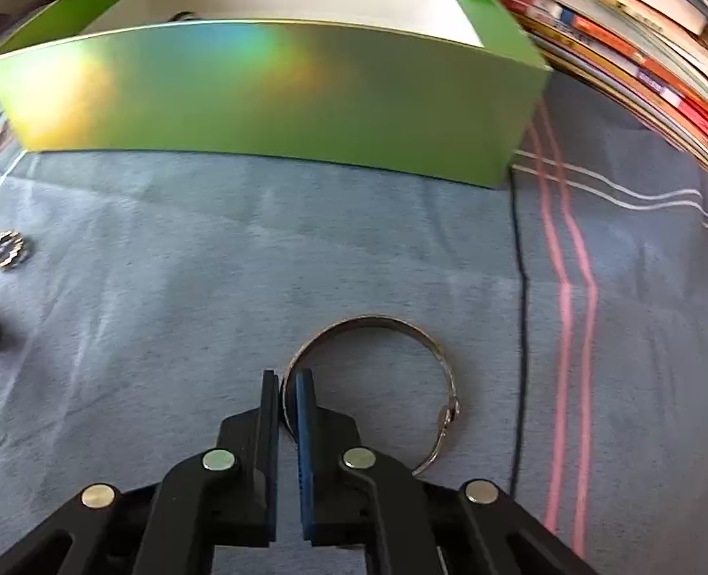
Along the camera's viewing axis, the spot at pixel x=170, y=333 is 13.2 cm out.
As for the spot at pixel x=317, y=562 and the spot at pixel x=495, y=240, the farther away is the spot at pixel x=495, y=240.
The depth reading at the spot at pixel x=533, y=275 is 16.3 cm.
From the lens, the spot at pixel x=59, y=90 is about 13.3 cm away.
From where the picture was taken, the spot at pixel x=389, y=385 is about 13.4 cm away.
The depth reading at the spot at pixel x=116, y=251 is 14.6 cm.
